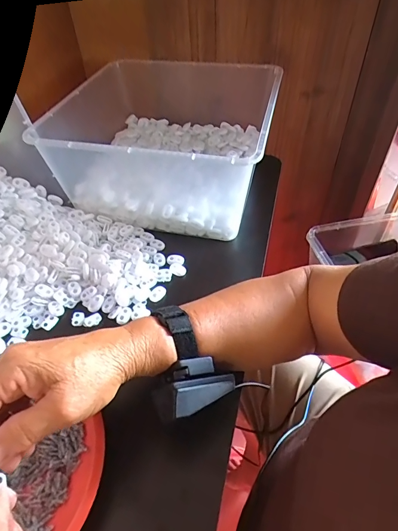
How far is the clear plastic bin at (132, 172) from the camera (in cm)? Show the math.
Edges: (22, 136), (268, 136)
Real size ≈ 38.7 cm
Apparent size = 268 - 22 = 246 px
Focal length ≈ 350 px
Distance from the camera = focal length × real size / apparent size = 350 × 38.7 / 246 = 55.1 cm
